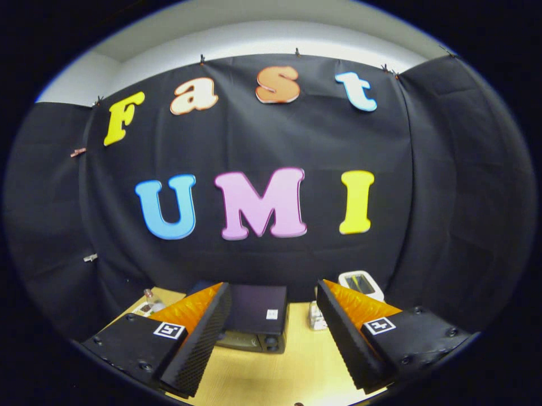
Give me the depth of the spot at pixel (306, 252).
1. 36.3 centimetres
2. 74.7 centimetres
2. 74.7 centimetres
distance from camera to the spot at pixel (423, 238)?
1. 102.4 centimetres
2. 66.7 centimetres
2. 66.7 centimetres
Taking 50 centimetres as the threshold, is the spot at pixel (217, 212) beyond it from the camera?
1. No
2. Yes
2. Yes
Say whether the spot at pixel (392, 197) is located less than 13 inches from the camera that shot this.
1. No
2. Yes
1. No
